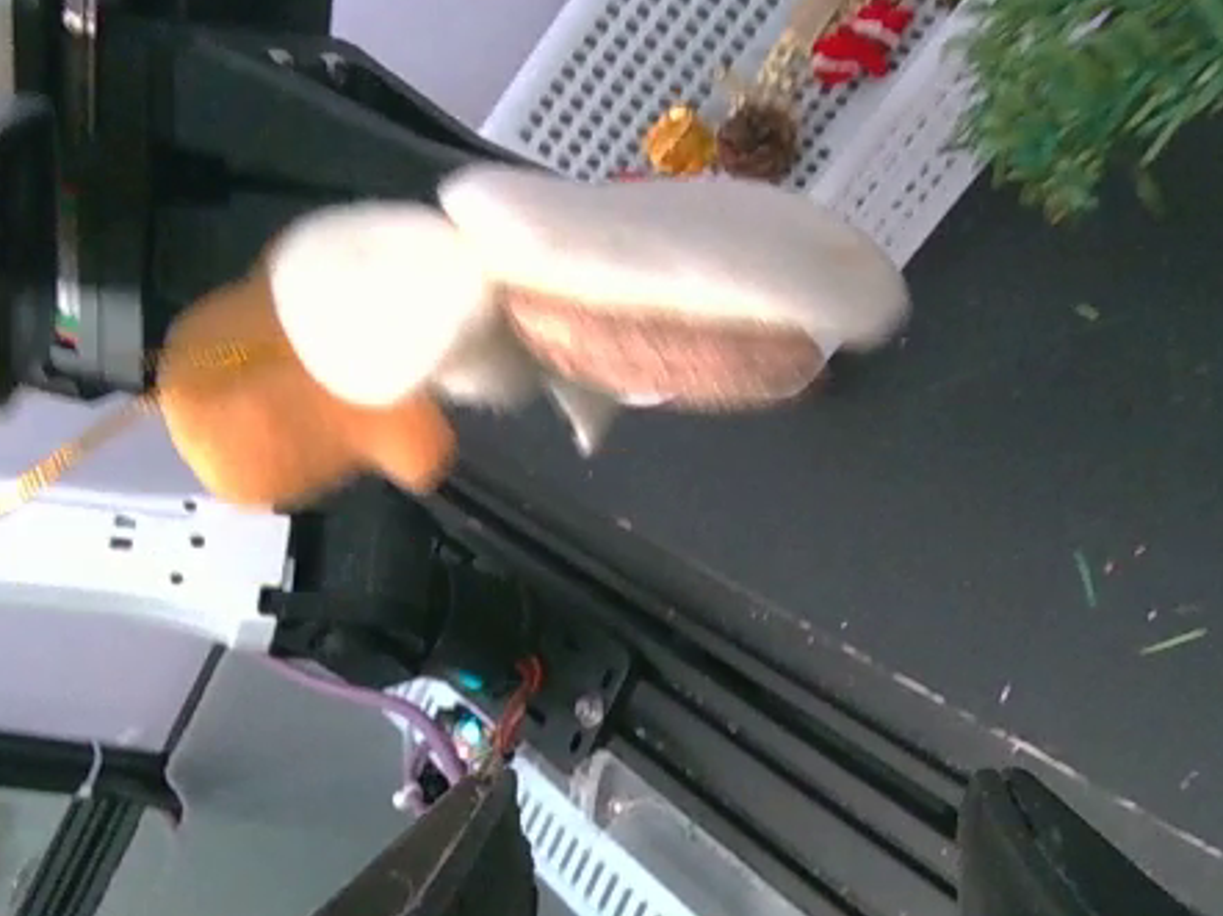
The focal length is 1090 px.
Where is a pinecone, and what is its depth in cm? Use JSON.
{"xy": [759, 136], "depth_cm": 57.8}
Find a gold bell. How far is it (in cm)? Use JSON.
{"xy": [679, 145], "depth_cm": 60.3}
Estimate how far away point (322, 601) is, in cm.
48.0
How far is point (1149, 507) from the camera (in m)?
0.41
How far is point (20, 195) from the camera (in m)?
0.15
